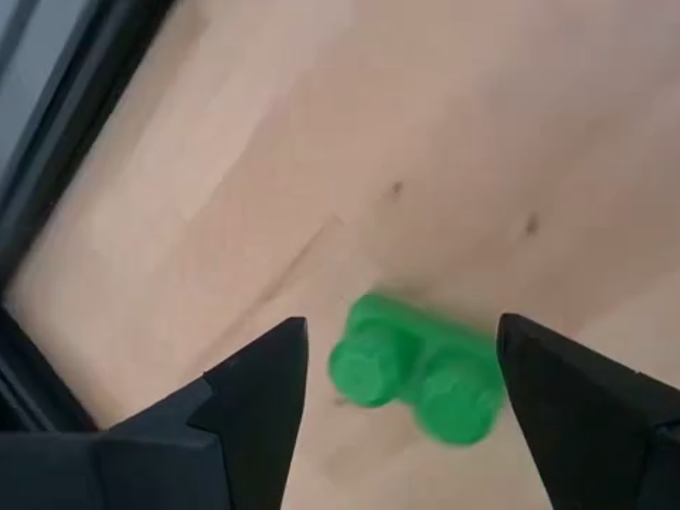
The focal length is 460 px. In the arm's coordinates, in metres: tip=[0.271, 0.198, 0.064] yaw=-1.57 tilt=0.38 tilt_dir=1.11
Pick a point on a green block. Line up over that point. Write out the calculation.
Green block: at (410, 356)
Where the gripper would land: (451, 278)
Error right in the image ≈ -0.010 m
Error up in the image ≈ -0.024 m
Image right, in the arm's axes = (cos(yaw), sin(yaw)) = (cos(-1.57), sin(-1.57)) = (0.001, -1.000)
Image up, in the arm's axes = (-sin(yaw), cos(yaw)) = (1.000, 0.001)
Move = error right × image right + error up × image up = -0.010 × (0.001, -1.000) + (-0.024) × (1.000, 0.001) = (-0.024, 0.010) m
Goal = tip + move = (0.271, 0.198) + (-0.024, 0.010) = (0.247, 0.208) m
Distance to move = √((-0.024)² + 0.010²) = 0.026 m
Lined up before the move (within 0.02 m)? 0.026 ≥ 0.02, so no
